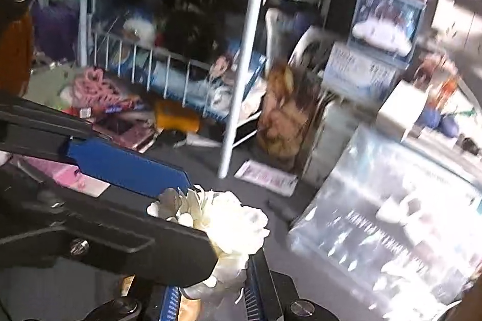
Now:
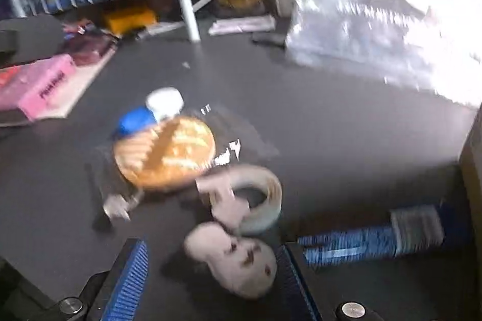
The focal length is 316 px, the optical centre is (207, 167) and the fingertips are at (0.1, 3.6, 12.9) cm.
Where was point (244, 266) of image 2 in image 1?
out of view
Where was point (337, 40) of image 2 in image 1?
[332, 244]
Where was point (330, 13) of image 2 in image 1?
[338, 217]
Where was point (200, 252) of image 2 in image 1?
out of view
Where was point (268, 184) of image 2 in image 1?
out of view
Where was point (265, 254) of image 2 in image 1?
out of view
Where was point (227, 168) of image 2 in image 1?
out of view
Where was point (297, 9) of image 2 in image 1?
[315, 202]
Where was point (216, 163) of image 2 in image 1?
out of view
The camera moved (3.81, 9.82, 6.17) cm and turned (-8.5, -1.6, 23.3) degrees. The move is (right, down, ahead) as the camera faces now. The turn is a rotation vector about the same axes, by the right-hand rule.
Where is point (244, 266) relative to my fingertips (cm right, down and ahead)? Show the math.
Match in image 1: out of view, so can't triangulate
Estimated depth ≈ 14.0 cm
Right of the camera = (x - centre x) * depth / focal length = (244 - 207) * 14.0 / 316 = 1.6 cm
Down from the camera = (y - centre y) * depth / focal length = (266 - 167) * 14.0 / 316 = 4.4 cm
From the fingertips = (right, down, depth) - fingertips = (1.6, 4.4, 14.0) - (0.1, 3.6, 12.9) = (1.5, 0.8, 1.1) cm
Between the fingers? maybe
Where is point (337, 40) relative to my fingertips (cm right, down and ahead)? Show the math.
Match in image 1: (332, 244)
Lens distortion: too large to triangulate
Estimated depth ≈ 27.1 cm
Right of the camera ≈ 12.7 cm
Down from the camera ≈ -12.5 cm
From the fingertips = (right, down, depth) - fingertips = (12.7, -12.5, 27.1) - (0.1, 3.6, 12.9) = (12.6, -16.1, 14.2) cm
Between the fingers? no
